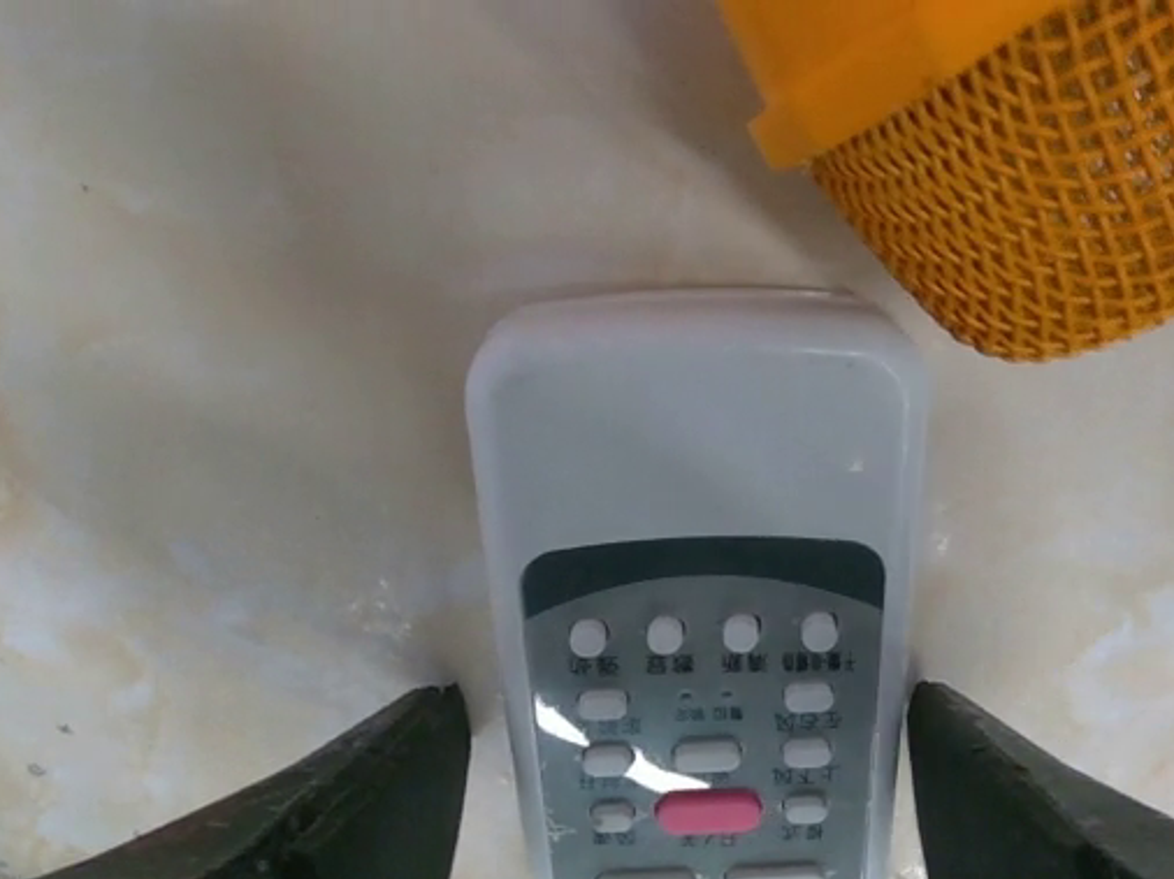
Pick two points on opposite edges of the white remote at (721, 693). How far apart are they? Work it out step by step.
Real span ≈ 5.3 cm
Edges: (504, 693), (906, 693)
Apparent span = 906 - 504 = 402 px
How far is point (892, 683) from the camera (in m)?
0.133
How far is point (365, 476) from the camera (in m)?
0.134
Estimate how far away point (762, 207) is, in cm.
12.0
